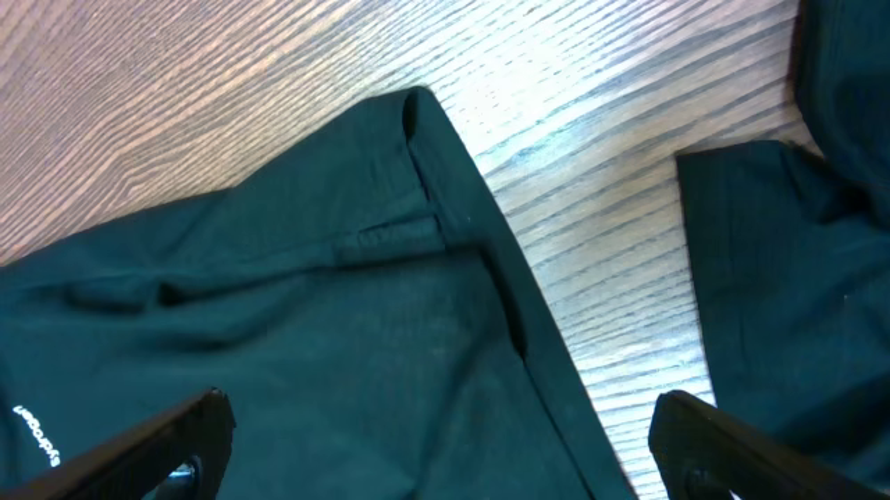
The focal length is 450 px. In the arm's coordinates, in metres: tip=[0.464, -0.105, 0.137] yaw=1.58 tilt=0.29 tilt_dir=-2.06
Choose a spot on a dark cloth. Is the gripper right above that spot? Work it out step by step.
Dark cloth: at (786, 209)
Spot straight below the gripper: (514, 240)
Gap right in the image ≈ 0.112 m
Gap up in the image ≈ 0.024 m
Image right, in the arm's axes = (cos(yaw), sin(yaw)) = (cos(1.58), sin(1.58)) = (-0.009, 1.000)
Image up, in the arm's axes = (-sin(yaw), cos(yaw)) = (-1.000, -0.009)
Move = gap right × image right + gap up × image up = 0.112 × (-0.009, 1.000) + 0.024 × (-1.000, -0.009) = (-0.025, 0.112) m
New position = tip + move = (0.464, -0.105) + (-0.025, 0.112) = (0.439, 0.007) m
Length of the move = √((-0.025)² + 0.112²) = 0.115 m
Lined up (within 0.02 m)? 0.115 ≥ 0.02, so no
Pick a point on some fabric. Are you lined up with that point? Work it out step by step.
Fabric: at (320, 289)
Spot straight below the gripper: (514, 240)
Gap right in the image ≈ -0.110 m
Gap up in the image ≈ -0.038 m
Image right, in the arm's axes = (cos(yaw), sin(yaw)) = (cos(1.58), sin(1.58)) = (-0.009, 1.000)
Image up, in the arm's axes = (-sin(yaw), cos(yaw)) = (-1.000, -0.009)
Move = gap right × image right + gap up × image up = -0.110 × (-0.009, 1.000) + (-0.038) × (-1.000, -0.009) = (0.039, -0.110) m
New position = tip + move = (0.464, -0.105) + (0.039, -0.110) = (0.503, -0.215) m
Length of the move = √(0.039² + (-0.110)²) = 0.117 m
Lined up (within 0.02 m)? 0.117 ≥ 0.02, so no
